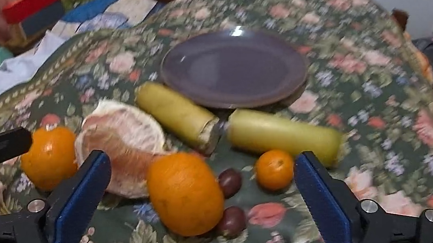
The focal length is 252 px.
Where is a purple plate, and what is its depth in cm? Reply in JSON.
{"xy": [234, 67], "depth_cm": 33.8}
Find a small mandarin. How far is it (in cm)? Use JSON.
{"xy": [274, 169], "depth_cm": 18.7}
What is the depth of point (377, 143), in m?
0.218
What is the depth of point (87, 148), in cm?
16.4
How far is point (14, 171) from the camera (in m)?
0.215
